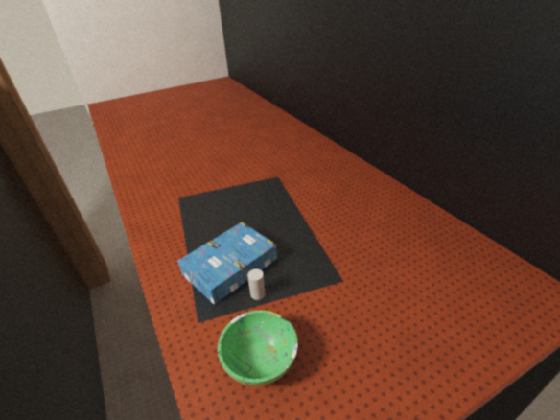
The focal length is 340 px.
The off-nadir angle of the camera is 54 deg.
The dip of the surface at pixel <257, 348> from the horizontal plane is 0 deg.
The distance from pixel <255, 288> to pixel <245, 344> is 0.10 m.
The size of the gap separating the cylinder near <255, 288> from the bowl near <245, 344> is 0.06 m.
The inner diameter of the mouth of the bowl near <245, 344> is 0.11 m.
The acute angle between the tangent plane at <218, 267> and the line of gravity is 90 deg.
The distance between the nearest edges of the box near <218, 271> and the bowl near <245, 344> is 0.08 m.
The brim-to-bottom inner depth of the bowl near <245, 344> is 0.04 m.
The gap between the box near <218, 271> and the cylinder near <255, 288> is 0.03 m.
